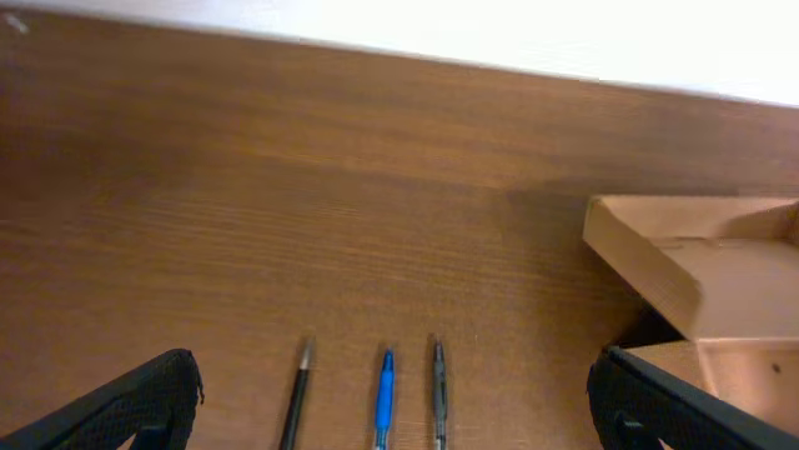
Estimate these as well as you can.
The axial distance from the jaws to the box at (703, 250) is 9.8 inches.
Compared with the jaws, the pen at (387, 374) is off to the left.
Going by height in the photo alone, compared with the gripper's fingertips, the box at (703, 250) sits higher.
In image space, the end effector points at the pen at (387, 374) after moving down.
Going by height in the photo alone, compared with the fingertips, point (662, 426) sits lower.
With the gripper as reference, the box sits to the right.
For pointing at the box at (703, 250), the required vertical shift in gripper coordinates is down.
